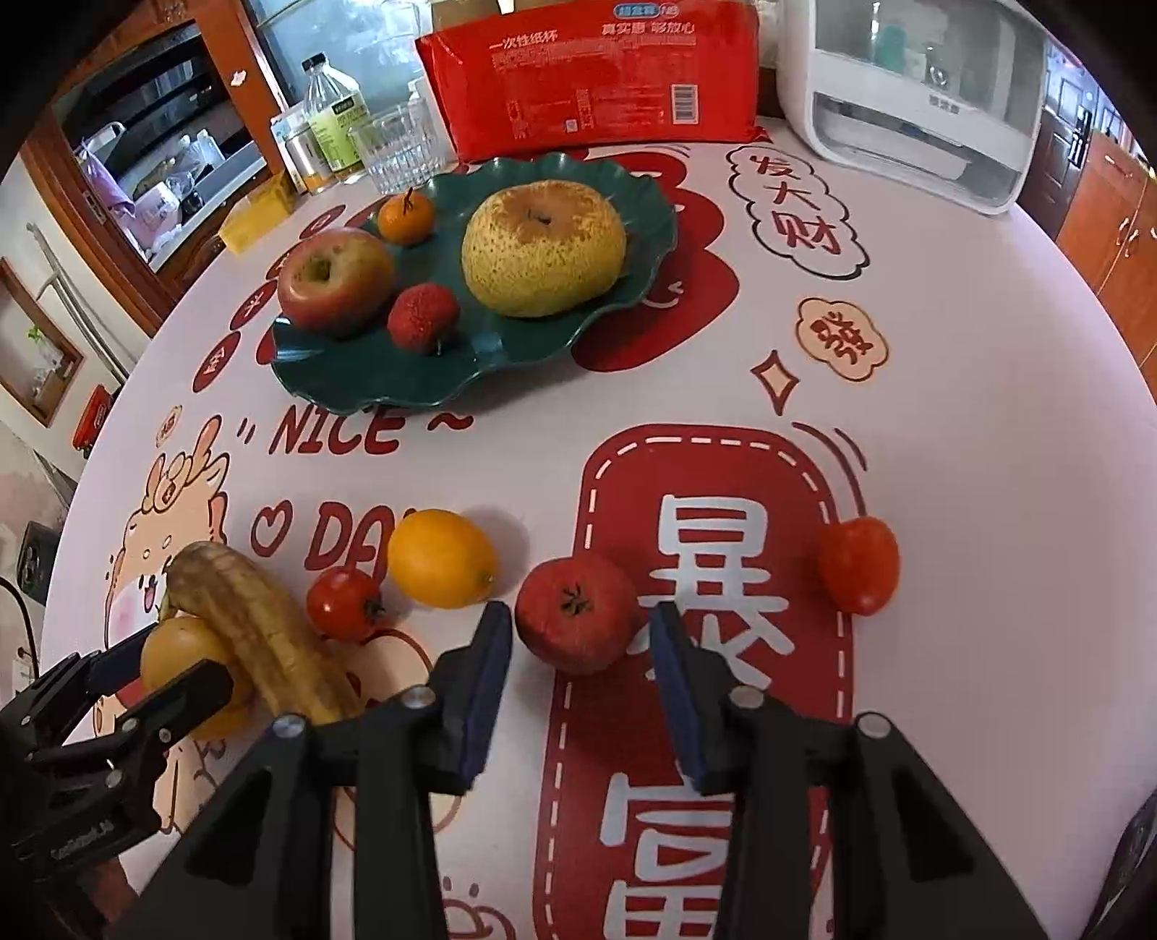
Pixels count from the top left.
(1) Reading this photo left to right like a line of text, which comes first, the red tomato near 857,549 or the red fruit near 580,614?
Solution: the red fruit
(2) Is a right pan the correct fix for the red tomato near 857,549 being off-centre?
Solution: yes
